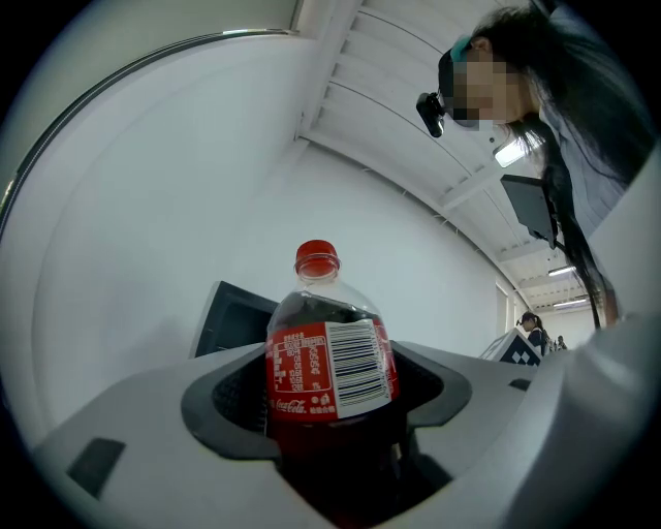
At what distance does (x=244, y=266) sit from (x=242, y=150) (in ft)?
2.351

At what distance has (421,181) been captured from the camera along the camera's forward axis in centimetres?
165.7

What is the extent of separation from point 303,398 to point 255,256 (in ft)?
3.596

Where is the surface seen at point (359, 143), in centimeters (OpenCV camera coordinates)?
(32.0, -136.9, 147.2)

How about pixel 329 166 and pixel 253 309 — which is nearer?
pixel 253 309

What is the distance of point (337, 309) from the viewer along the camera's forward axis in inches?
3.45

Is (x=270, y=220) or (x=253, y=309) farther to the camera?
(x=270, y=220)

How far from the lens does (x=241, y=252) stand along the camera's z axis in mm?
991

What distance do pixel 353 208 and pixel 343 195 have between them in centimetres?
15.9

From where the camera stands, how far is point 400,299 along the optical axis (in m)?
1.367

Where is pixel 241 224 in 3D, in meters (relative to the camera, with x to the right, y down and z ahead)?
(-0.659, -0.296, 1.029)

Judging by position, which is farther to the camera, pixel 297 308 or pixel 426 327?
pixel 426 327

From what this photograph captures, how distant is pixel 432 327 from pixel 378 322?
181.6 centimetres

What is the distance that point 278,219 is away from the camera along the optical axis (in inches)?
45.11

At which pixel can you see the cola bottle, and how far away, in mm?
[327, 362], 69 mm

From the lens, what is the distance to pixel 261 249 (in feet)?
3.444

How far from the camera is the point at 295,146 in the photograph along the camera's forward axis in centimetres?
138.9

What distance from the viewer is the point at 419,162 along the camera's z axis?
145.6cm
